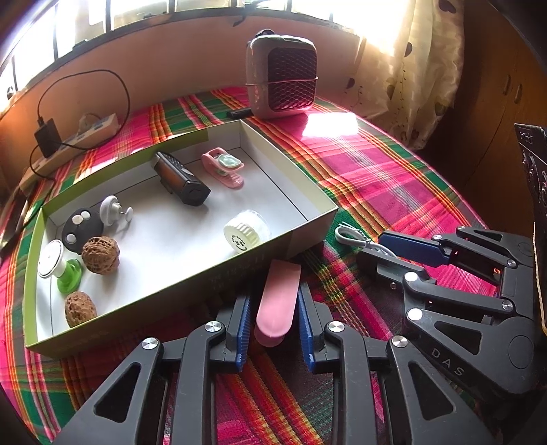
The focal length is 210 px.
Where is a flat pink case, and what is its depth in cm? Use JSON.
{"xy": [277, 301], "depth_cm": 10.2}
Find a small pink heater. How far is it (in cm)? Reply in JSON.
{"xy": [282, 79], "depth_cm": 22.9}
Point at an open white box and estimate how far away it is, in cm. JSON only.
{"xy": [291, 164], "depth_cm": 15.4}
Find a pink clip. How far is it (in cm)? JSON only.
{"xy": [224, 168], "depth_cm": 16.8}
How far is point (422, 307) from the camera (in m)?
0.080
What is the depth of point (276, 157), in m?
0.168
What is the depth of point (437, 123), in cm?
48.3
